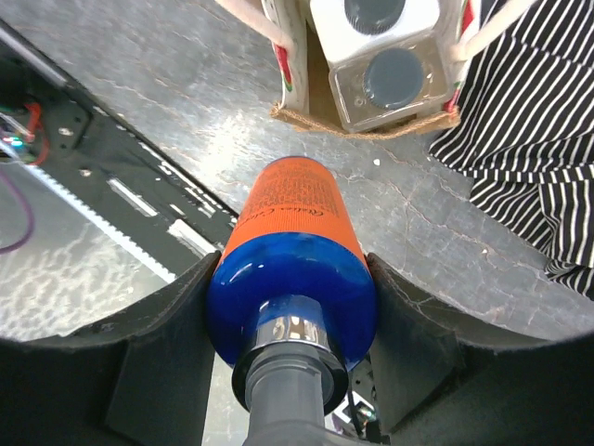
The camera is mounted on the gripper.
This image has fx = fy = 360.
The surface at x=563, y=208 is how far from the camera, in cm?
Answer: 34.1
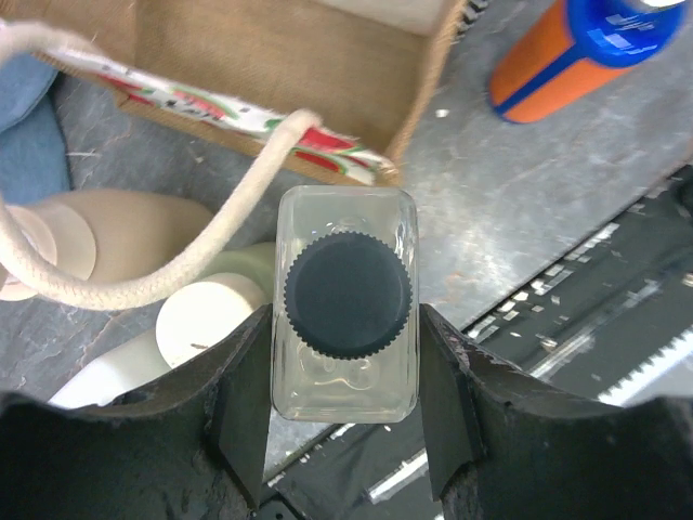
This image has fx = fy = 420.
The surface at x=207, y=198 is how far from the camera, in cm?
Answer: 33.9
